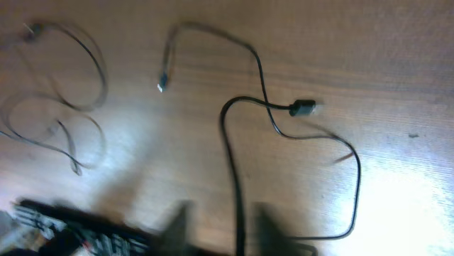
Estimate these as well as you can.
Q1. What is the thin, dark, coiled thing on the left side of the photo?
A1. A black cable

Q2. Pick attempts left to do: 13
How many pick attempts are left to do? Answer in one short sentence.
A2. There are 13 pick attempts left to do.

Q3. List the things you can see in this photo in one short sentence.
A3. There are black cables with connectors on their ends, a brown surface, a dark object at the lower left and blurry dark shapes at the bottom edge.

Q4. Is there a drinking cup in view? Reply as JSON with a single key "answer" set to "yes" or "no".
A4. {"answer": "no"}

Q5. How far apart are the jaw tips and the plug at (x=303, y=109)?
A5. 0.239 metres

